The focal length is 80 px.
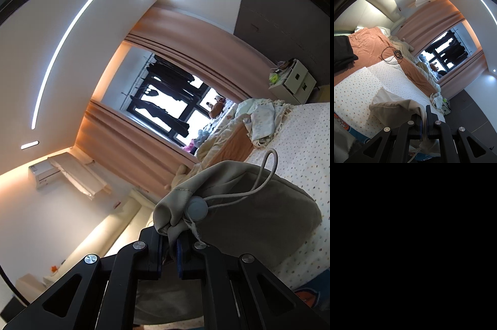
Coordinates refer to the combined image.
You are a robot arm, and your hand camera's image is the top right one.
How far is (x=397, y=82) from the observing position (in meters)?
0.80

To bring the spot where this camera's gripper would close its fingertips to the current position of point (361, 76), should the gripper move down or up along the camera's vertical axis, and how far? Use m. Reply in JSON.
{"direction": "up", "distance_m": 0.086}

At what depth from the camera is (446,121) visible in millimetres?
1816

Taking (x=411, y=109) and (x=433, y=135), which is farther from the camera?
(x=411, y=109)

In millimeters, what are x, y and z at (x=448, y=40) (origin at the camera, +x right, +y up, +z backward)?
(1036, 1352, -2069)

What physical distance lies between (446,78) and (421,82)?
103.9cm

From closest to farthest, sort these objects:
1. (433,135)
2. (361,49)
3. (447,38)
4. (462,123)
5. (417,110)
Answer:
(433,135) < (417,110) < (361,49) < (462,123) < (447,38)

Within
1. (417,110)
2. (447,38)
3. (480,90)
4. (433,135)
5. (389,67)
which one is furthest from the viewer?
(447,38)

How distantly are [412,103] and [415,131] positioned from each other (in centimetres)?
4.0

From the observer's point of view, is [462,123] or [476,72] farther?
[476,72]

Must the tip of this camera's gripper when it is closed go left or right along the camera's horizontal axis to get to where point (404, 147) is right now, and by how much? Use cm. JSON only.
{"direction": "left", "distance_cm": 2.2}

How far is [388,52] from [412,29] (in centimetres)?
108.3

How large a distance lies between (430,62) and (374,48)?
2356mm

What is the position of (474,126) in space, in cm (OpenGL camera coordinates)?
(131.1, -99.2, -111.6)

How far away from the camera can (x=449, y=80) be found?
1.96 meters

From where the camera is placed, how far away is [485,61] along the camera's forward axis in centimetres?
163.2

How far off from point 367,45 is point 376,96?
1.983 feet

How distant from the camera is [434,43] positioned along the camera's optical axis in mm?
2041

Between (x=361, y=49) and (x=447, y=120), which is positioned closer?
(x=361, y=49)

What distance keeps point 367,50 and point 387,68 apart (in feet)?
1.04

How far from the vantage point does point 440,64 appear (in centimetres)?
281.3

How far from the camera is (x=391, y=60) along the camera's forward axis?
91.8 centimetres

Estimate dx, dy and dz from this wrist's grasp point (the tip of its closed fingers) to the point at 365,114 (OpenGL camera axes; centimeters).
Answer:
(-26.7, -11.1, -17.1)

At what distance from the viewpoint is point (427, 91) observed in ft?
4.22

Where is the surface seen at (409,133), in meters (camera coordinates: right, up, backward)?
(-0.007, -0.049, -0.062)

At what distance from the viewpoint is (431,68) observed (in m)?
2.56

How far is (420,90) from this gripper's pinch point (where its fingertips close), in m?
1.01
